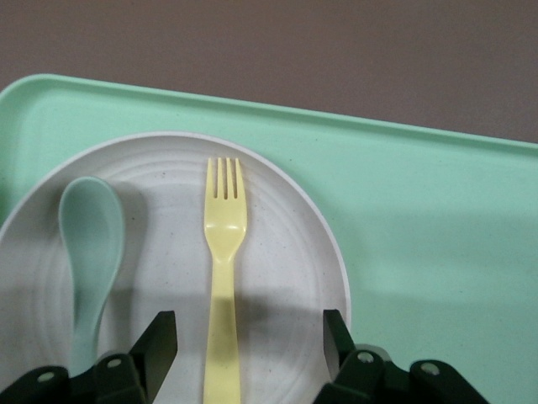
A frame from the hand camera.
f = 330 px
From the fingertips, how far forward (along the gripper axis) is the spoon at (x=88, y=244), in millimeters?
Estimated 22 millimeters.
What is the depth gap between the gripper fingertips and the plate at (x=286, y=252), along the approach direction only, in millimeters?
Around 38 millimeters to go.
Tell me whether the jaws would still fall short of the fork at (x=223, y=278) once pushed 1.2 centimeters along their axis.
Yes
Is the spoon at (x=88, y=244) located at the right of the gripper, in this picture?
No
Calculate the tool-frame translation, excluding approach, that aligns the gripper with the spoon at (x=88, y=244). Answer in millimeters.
The gripper should go 91 millimeters to the left and 34 millimeters up.
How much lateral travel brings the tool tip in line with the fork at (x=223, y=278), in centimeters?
1.7 centimeters to the left, approximately.
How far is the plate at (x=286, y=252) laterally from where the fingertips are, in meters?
Probably 0.020 meters to the right.
